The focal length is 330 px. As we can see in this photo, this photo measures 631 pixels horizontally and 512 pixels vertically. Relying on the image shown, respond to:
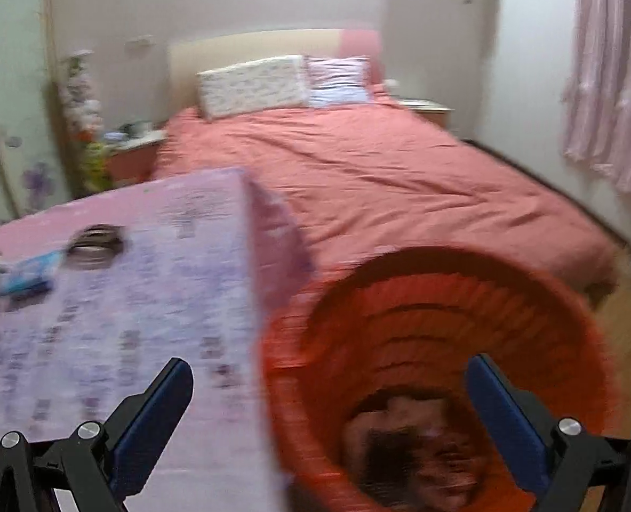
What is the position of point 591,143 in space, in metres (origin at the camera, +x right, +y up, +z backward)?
(1.785, 0.760, -1.487)

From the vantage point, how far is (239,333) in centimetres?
21.7

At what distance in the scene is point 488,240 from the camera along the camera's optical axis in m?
0.713

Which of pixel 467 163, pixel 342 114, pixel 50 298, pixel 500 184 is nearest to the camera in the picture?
pixel 50 298

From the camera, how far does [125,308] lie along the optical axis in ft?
0.782

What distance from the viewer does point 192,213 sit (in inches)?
14.23

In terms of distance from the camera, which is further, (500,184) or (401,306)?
(500,184)

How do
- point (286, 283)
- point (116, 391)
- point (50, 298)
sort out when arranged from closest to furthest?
point (116, 391), point (50, 298), point (286, 283)

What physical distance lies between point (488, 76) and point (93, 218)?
2.991 meters

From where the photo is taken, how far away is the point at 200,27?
162.2 cm

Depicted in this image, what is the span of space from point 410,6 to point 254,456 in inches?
105.99

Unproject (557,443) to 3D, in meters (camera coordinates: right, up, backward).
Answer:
(0.056, -0.043, -0.052)

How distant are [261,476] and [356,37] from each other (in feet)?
7.817

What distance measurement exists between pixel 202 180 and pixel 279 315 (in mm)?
282

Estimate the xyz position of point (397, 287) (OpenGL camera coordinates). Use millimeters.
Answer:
(81, -31, -317)

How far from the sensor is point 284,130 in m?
1.508

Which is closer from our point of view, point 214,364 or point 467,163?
point 214,364

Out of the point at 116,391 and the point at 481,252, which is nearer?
the point at 116,391

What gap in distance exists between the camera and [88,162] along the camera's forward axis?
5.607 feet

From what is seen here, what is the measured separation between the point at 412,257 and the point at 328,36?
2.114 meters

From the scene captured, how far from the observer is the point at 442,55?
2.128 metres

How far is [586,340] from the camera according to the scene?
7.45 inches

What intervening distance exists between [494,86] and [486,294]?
2.782m
